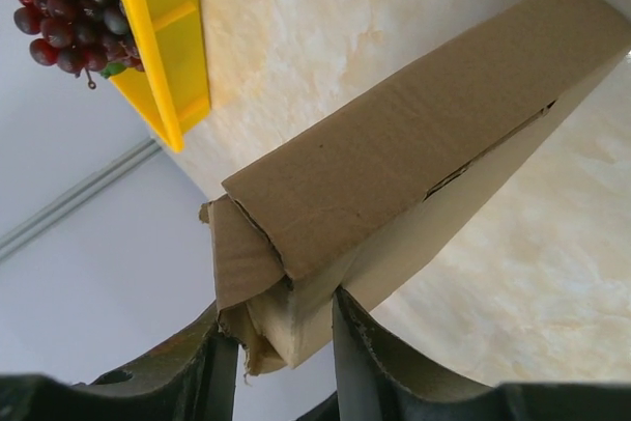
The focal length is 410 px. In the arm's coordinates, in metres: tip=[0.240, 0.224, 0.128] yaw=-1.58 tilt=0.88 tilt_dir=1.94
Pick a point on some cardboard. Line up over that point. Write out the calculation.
Cardboard: at (352, 205)
Spot straight below the gripper: (290, 295)
Error right in the image ≈ 0.004 m
Error up in the image ≈ 0.051 m
Image right, in the arm's axes = (cos(yaw), sin(yaw)) = (cos(-1.58), sin(-1.58)) = (-0.009, -1.000)
Image up, in the arm's axes = (-sin(yaw), cos(yaw)) = (1.000, -0.009)
Move = error right × image right + error up × image up = 0.004 × (-0.009, -1.000) + 0.051 × (1.000, -0.009) = (0.051, -0.004) m
Goal = tip + move = (0.240, 0.224) + (0.051, -0.004) = (0.291, 0.220) m
Distance to move = √(0.051² + (-0.004)²) = 0.051 m
Lined up to begin with (within 0.02 m)? 0.051 ≥ 0.02, so no
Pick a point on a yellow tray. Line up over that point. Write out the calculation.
Yellow tray: at (168, 94)
Spot straight below the gripper: (290, 295)
Error right in the image ≈ -0.238 m
Error up in the image ≈ -0.133 m (as if seen from straight overhead; perspective puts the point's pixel above the landing spot)
Image right, in the arm's axes = (cos(yaw), sin(yaw)) = (cos(-1.58), sin(-1.58)) = (-0.009, -1.000)
Image up, in the arm's axes = (-sin(yaw), cos(yaw)) = (1.000, -0.009)
Move = error right × image right + error up × image up = -0.238 × (-0.009, -1.000) + (-0.133) × (1.000, -0.009) = (-0.131, 0.239) m
Goal = tip + move = (0.240, 0.224) + (-0.131, 0.239) = (0.109, 0.463) m
Distance to move = √((-0.131)² + 0.239²) = 0.273 m
Lined up to begin with (within 0.02 m)? 0.273 ≥ 0.02, so no
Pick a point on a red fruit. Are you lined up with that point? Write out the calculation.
Red fruit: at (46, 55)
Spot straight below the gripper: (290, 295)
Error right in the image ≈ -0.296 m
Error up in the image ≈ -0.092 m (as if seen from straight overhead; perspective puts the point's pixel above the landing spot)
Image right, in the arm's axes = (cos(yaw), sin(yaw)) = (cos(-1.58), sin(-1.58)) = (-0.009, -1.000)
Image up, in the arm's axes = (-sin(yaw), cos(yaw)) = (1.000, -0.009)
Move = error right × image right + error up × image up = -0.296 × (-0.009, -1.000) + (-0.092) × (1.000, -0.009) = (-0.089, 0.297) m
Goal = tip + move = (0.240, 0.224) + (-0.089, 0.297) = (0.151, 0.521) m
Distance to move = √((-0.089)² + 0.297²) = 0.310 m
Lined up (within 0.02 m)? 0.310 ≥ 0.02, so no
